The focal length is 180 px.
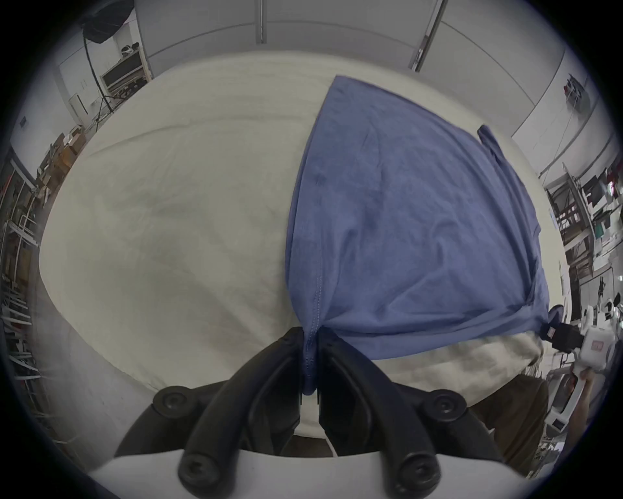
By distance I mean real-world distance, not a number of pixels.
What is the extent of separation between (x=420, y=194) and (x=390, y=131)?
121mm

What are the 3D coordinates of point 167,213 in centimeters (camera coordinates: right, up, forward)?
(-15.4, 3.9, 15.5)

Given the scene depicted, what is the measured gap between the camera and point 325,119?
215 millimetres

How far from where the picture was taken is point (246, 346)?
5.09 inches

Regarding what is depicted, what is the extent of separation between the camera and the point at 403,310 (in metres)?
0.147

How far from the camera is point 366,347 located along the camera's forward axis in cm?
13.5

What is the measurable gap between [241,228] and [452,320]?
23.2 cm

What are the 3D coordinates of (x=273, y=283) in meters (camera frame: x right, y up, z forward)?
(-0.031, -0.027, 0.148)

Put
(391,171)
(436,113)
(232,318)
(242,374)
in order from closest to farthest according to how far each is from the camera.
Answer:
(242,374)
(232,318)
(391,171)
(436,113)

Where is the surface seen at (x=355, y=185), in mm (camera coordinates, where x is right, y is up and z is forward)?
(45, 66, 178)

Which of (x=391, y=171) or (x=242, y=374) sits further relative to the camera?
(x=391, y=171)

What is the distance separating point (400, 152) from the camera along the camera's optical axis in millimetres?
206

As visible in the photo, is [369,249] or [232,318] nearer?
[232,318]

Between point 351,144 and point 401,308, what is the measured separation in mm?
191

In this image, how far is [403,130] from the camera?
0.232 m

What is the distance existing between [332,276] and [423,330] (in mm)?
110

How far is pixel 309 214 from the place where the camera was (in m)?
0.160

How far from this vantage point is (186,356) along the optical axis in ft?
0.389

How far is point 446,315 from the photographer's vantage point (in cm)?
14.9

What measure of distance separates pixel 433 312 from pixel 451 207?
0.136 meters

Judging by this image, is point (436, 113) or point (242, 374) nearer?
point (242, 374)

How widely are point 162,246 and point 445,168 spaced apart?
374mm

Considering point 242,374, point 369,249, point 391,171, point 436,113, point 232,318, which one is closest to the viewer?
point 242,374
